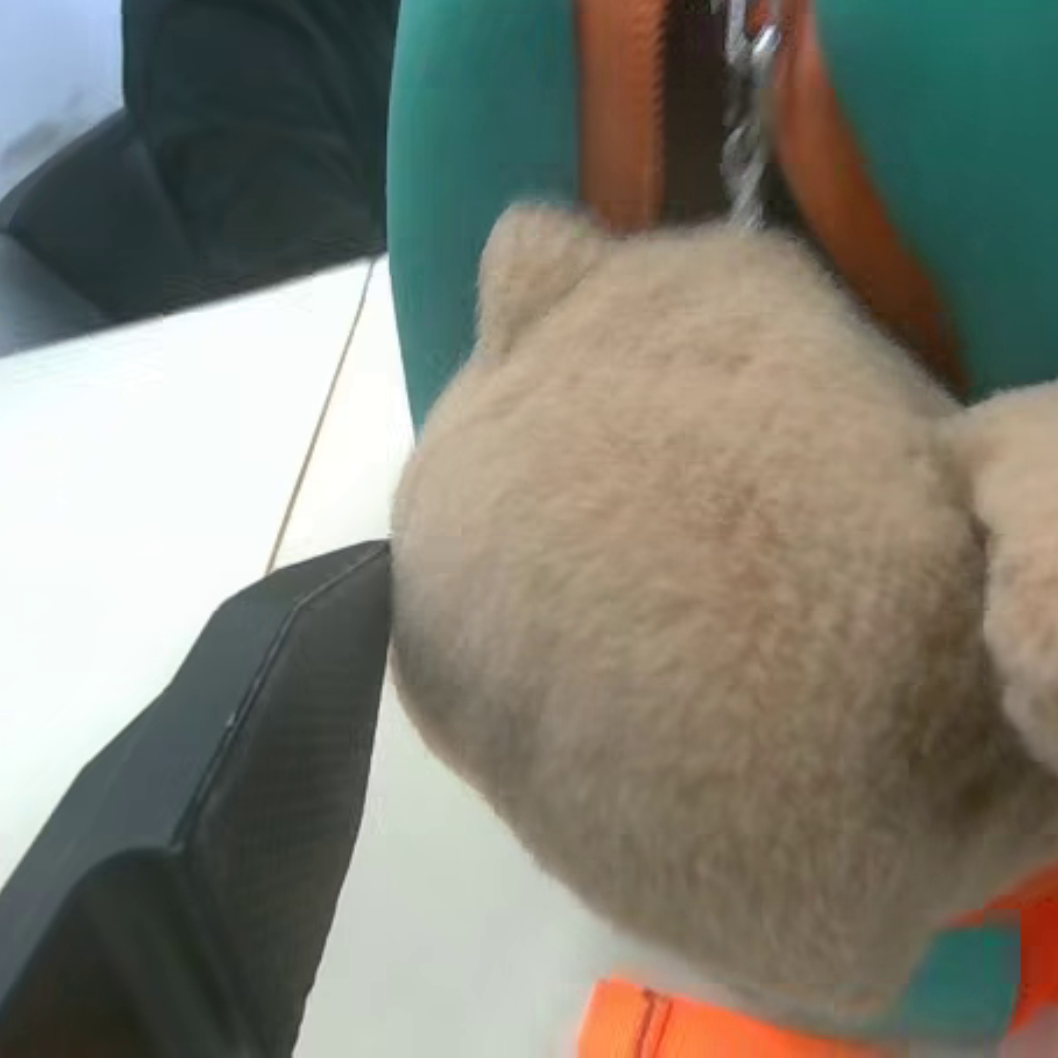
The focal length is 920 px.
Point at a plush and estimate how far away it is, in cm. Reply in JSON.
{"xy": [774, 686], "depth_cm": 6.5}
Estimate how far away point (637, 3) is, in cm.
9.5
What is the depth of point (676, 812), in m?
0.067
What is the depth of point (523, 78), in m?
0.104
